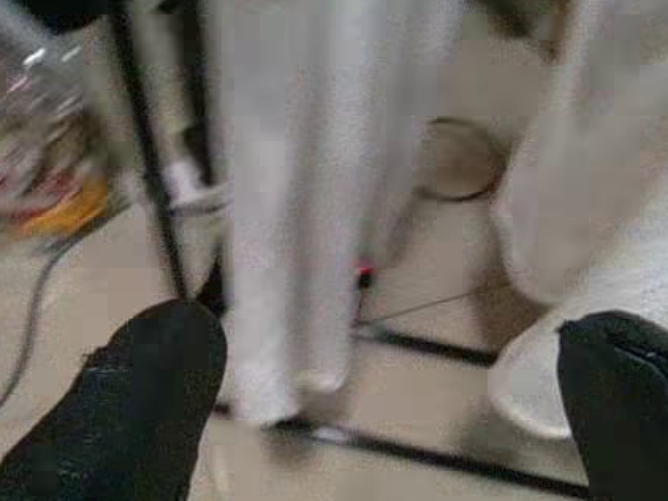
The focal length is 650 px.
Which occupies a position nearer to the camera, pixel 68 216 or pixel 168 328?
pixel 168 328

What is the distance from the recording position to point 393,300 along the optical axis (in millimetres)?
855

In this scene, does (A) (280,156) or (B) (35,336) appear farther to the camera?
(B) (35,336)

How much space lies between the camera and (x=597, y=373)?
0.288 ft

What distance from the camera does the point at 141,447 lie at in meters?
0.066

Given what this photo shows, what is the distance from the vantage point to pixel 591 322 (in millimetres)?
91

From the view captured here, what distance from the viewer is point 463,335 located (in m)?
0.833

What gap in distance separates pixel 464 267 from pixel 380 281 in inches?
4.73

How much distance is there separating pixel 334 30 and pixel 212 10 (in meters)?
0.065

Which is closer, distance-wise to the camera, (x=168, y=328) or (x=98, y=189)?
(x=168, y=328)

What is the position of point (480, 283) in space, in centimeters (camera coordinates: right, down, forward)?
(19.8, 4.5, 87.4)

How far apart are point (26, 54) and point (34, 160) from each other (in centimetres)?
13.2

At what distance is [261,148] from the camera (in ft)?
1.148

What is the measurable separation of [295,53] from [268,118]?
1.45 inches

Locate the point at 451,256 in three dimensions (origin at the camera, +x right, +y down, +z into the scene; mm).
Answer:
(164, 9, 898)

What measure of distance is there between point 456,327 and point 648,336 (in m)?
0.771

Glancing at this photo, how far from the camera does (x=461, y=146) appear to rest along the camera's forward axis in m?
1.015

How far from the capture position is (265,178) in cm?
36.3

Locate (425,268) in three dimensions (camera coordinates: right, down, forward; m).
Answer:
(0.124, 0.026, 0.885)

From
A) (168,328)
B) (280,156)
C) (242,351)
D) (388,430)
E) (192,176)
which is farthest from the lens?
(192,176)

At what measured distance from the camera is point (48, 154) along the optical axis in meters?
0.840

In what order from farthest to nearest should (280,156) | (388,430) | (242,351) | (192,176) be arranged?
(192,176) > (388,430) > (242,351) > (280,156)
